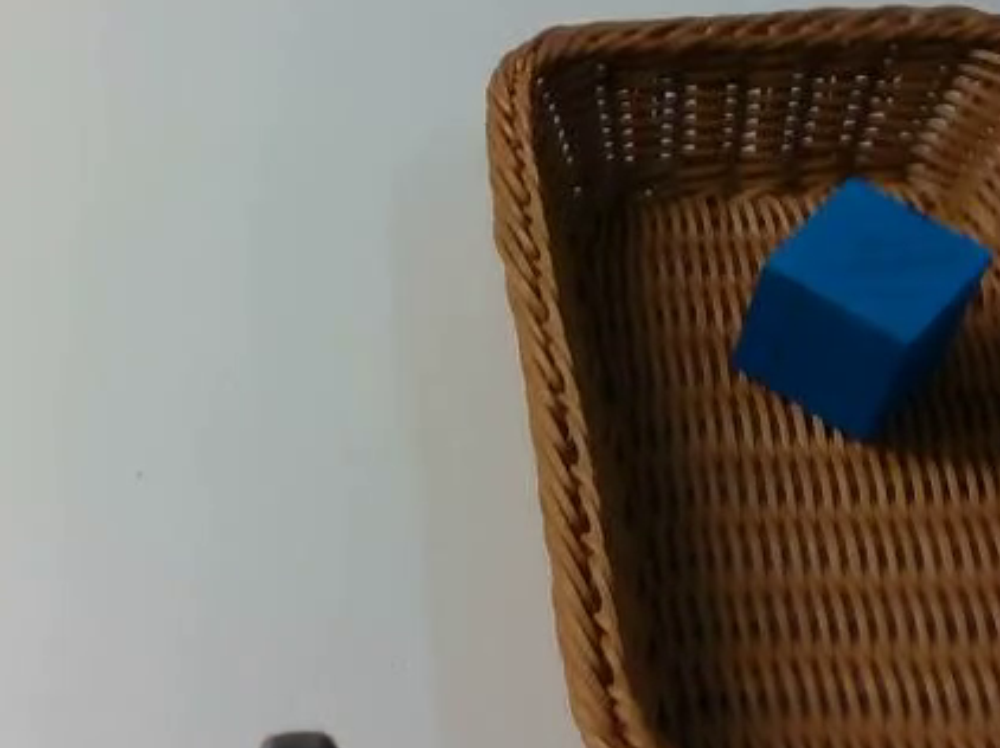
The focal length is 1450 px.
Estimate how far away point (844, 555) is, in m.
0.443
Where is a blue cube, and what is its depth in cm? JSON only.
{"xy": [861, 304], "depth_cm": 43.0}
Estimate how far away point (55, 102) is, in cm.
61.0
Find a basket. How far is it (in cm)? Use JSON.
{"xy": [558, 415], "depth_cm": 41.3}
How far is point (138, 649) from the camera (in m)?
0.446
